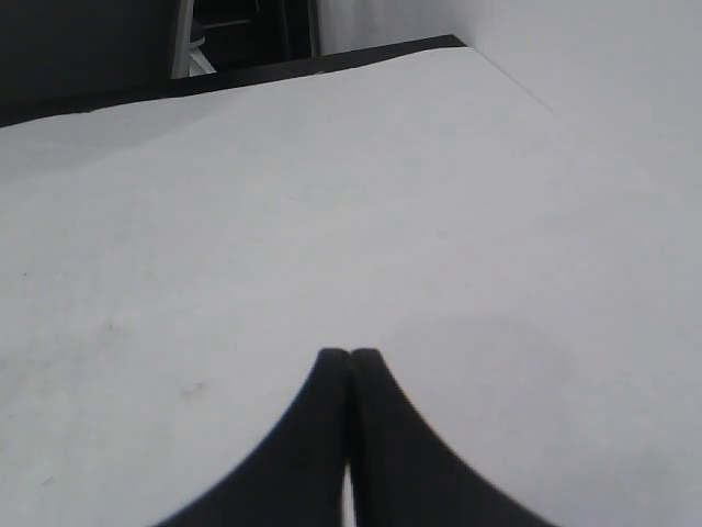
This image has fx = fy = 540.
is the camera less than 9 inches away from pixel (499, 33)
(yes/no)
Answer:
No.
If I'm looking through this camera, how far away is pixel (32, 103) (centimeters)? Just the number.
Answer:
52.0
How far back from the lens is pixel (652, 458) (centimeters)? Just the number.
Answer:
23.3
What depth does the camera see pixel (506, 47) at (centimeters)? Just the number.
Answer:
51.7
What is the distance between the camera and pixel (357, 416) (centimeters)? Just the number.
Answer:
9.6
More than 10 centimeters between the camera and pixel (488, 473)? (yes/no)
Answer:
Yes.
